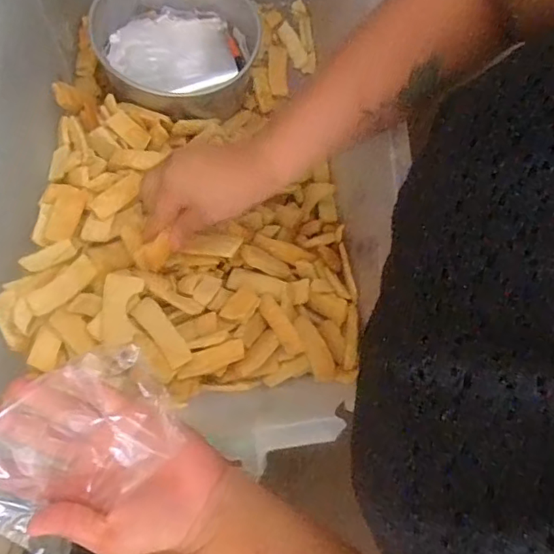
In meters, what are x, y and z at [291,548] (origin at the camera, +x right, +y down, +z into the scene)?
(0.008, 0.157, 0.330)

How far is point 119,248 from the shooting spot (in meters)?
0.452

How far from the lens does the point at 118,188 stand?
17.79 inches

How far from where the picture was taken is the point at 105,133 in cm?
47.1

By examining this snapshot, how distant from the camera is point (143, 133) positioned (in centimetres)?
48.7

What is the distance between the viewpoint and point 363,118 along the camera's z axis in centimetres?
34.7

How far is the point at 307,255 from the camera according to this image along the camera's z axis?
492 mm

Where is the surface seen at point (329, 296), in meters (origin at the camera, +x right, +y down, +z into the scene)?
(0.047, 0.016, 0.486)

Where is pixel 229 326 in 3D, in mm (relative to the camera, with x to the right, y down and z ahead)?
(-41, 41, 467)

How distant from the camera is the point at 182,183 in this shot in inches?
15.21

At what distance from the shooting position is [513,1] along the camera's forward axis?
0.273 metres

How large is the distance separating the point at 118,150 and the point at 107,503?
294 millimetres

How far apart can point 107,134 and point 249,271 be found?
18.0 centimetres

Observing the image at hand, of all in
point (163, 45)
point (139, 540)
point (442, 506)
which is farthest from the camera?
point (163, 45)

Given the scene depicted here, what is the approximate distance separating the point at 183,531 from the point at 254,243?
0.776ft

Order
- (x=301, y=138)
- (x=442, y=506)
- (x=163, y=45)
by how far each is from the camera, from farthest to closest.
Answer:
(x=163, y=45), (x=301, y=138), (x=442, y=506)

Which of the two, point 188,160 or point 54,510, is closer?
point 54,510

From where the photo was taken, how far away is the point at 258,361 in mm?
456

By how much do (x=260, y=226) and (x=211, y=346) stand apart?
0.396 feet

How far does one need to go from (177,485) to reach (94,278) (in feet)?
0.563

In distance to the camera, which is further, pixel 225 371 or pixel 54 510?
pixel 225 371

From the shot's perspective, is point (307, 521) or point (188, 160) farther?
point (188, 160)

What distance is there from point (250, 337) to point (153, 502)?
0.167 m
